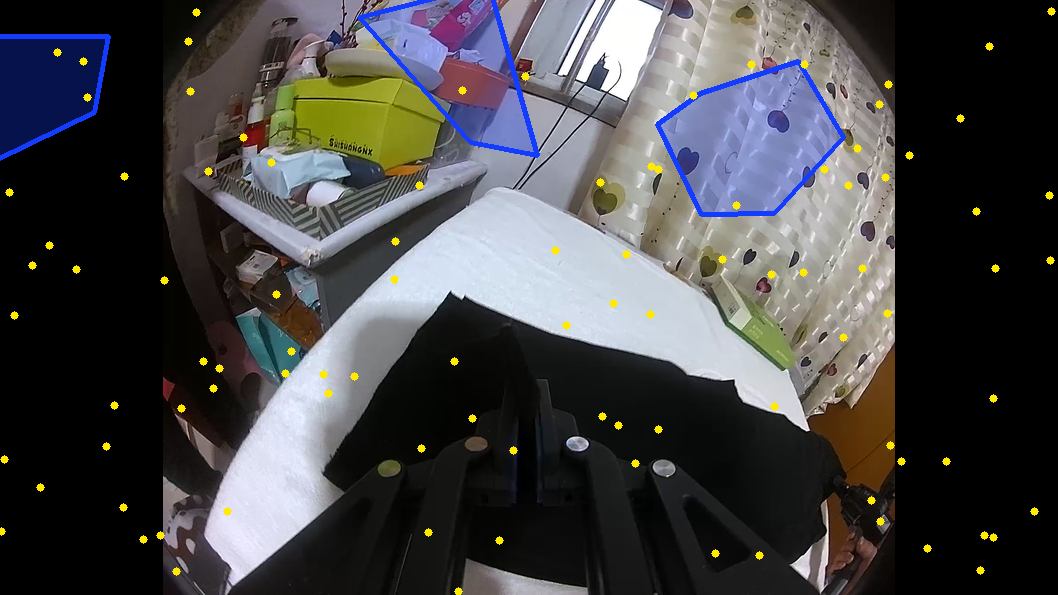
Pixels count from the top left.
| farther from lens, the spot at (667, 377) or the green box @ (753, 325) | The green box @ (753, 325) |
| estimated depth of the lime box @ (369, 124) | 9.9 in |
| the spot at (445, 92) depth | 13.1 in |
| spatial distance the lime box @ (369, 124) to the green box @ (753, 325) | 27.3 in |
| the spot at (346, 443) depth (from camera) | 4.5 in |
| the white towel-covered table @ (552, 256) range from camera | 13.0 in |
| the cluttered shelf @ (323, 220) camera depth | 8.4 in |
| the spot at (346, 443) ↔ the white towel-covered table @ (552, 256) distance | 11.2 in |
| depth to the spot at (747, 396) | 11.4 in |
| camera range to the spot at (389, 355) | 6.4 in |
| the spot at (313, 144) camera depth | 9.0 in |
